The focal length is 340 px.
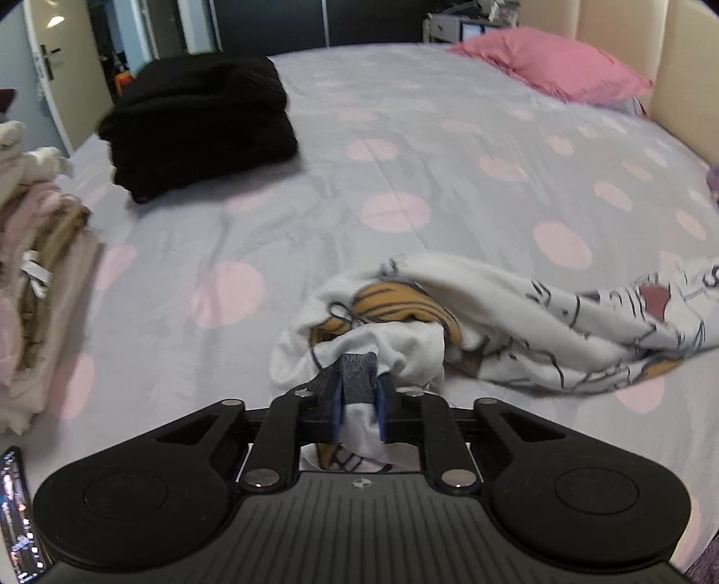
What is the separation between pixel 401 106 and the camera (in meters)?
0.56

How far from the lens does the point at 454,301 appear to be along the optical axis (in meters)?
0.19

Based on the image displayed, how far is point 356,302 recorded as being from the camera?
190mm

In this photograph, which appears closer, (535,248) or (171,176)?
(535,248)

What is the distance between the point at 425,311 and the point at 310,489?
0.438ft

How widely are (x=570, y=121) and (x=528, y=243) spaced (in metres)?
0.52

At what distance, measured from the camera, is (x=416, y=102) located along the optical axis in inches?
22.86

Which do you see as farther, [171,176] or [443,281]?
[171,176]

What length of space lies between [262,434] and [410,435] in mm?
43

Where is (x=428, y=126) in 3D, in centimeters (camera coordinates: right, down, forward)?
(10.5, -28.6, 48.9)

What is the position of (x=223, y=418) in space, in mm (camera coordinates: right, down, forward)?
(-38, 32, 83)

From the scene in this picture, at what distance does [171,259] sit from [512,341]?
320 millimetres

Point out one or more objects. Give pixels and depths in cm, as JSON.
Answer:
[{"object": "soft white cartoon-print garment", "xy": [530, 314], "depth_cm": 19.0}, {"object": "grey pink-dotted bedsheet", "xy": [404, 148], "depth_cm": 43.2}]

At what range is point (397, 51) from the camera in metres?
1.05

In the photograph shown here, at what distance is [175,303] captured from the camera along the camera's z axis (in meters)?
0.27

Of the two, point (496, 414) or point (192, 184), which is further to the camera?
point (192, 184)

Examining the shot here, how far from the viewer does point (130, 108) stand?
10.53 inches

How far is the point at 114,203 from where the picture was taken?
0.41 meters
